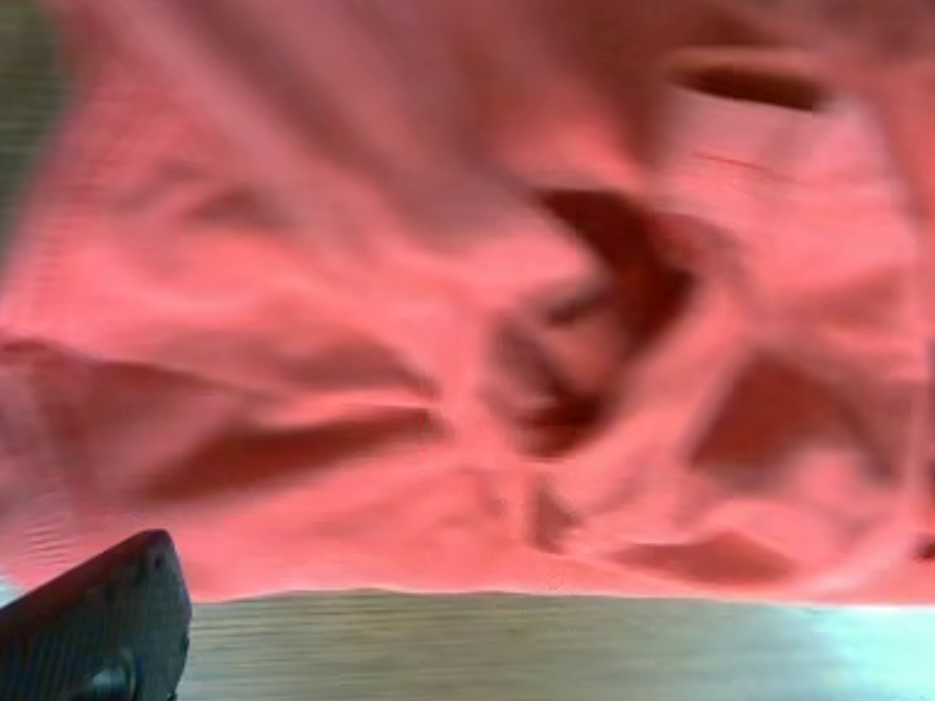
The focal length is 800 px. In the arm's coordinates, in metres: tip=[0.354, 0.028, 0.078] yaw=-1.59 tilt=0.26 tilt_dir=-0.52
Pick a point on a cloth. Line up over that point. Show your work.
Cloth: at (584, 266)
Going straight down, the gripper lands at: (530, 383)
Error right in the image ~ 0.009 m
Error up in the image ~ 0.026 m
Image right, in the arm's axes = (cos(yaw), sin(yaw)) = (cos(-1.59), sin(-1.59)) = (-0.019, -1.000)
Image up, in the arm's axes = (-sin(yaw), cos(yaw)) = (1.000, -0.019)
Move = error right * image right + error up * image up = 0.009 * (-0.019, -1.000) + 0.026 * (1.000, -0.019) = (0.026, -0.009) m
Goal = tip + move = (0.354, 0.028) + (0.026, -0.009) = (0.380, 0.019) m
Length of the move = sqrt(0.026**2 + (-0.009)**2) = 0.028 m
Lined up to begin with (within 0.02 m)? 0.028 >= 0.02, so no
